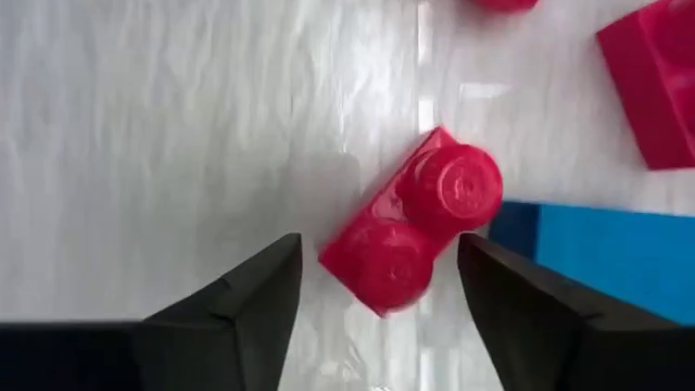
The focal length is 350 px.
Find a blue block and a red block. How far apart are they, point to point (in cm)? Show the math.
Blue block: pixel (619, 250), depth: about 11.5 cm
Red block: pixel (438, 200), depth: about 9.8 cm
Difference across the image: about 6.7 cm
Depth difference = 11.5 - 9.8 = 1.7 cm
Distance = sqrt(difference across the image^2 + depth difference^2) = sqrt(6.7^2 + 1.7^2) = 6.9 cm
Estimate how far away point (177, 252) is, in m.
0.135
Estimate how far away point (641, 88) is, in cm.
13.8
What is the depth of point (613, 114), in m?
0.151
